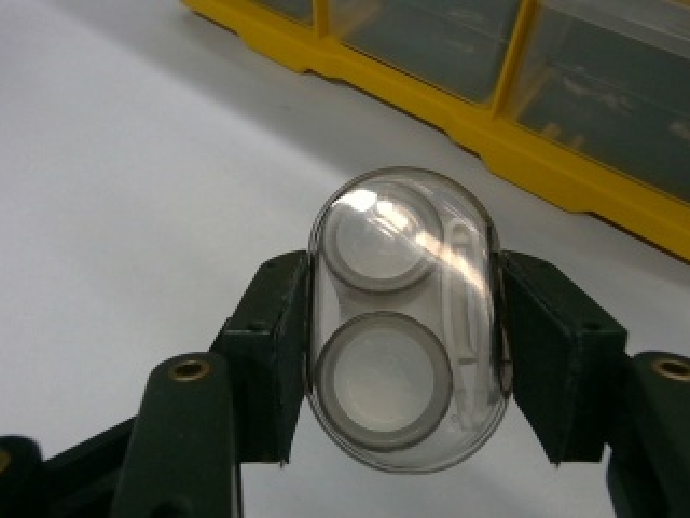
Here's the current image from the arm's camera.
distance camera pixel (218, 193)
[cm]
Its depth is about 24.9 centimeters.
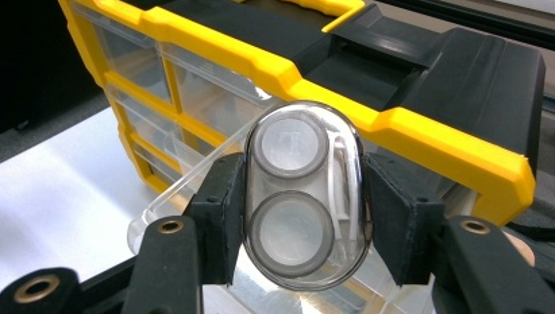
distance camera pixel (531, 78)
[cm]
Its depth is about 18.1 centimeters.
